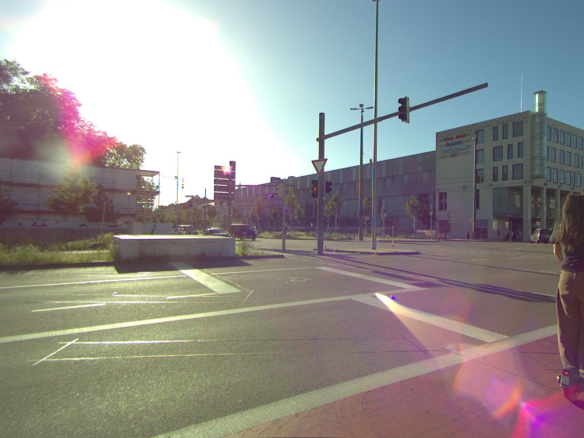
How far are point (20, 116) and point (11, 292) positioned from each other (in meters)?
49.7

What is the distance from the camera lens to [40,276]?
872cm

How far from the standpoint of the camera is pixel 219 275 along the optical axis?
30.1ft

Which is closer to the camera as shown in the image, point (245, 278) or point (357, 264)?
point (245, 278)

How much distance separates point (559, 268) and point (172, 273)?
829 centimetres

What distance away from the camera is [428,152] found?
75.0 m

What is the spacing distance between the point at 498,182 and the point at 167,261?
215ft

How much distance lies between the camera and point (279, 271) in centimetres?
995

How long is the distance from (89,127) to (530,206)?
75.2 metres

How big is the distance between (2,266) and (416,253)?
15201mm

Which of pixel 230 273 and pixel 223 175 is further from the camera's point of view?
pixel 223 175

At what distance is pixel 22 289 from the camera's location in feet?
23.5

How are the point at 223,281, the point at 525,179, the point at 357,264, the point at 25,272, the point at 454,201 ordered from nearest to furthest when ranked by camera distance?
the point at 223,281, the point at 25,272, the point at 357,264, the point at 525,179, the point at 454,201

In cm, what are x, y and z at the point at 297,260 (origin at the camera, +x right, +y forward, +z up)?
(19, 1228, -137)

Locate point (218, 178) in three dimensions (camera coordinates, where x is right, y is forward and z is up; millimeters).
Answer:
(-6707, 33070, 3544)

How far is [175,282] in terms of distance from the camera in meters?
8.13

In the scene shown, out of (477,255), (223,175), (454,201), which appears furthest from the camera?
(454,201)

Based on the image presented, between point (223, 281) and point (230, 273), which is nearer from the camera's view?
point (223, 281)

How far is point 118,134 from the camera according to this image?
67.1m

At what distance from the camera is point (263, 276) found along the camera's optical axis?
9.04m

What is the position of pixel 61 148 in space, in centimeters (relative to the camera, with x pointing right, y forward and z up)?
(-3151, 5029, 932)

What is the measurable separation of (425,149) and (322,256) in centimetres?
6847

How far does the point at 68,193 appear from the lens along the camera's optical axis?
1020 inches
